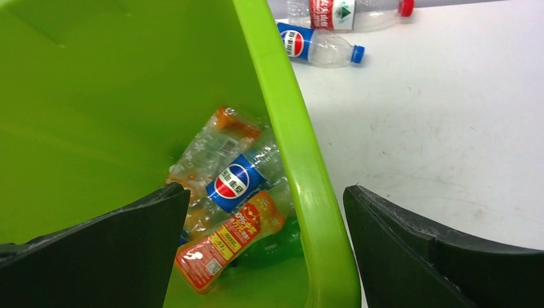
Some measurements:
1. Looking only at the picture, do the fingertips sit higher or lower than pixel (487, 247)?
higher
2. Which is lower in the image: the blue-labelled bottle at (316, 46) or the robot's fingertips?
the robot's fingertips
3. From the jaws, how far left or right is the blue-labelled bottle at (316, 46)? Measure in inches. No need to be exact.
right 4 in
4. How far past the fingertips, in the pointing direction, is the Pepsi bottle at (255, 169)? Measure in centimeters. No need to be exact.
16 cm
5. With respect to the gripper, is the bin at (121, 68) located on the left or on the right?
left
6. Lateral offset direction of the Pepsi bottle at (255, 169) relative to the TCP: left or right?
left
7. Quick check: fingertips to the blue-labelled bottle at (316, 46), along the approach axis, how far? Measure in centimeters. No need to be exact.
40 cm
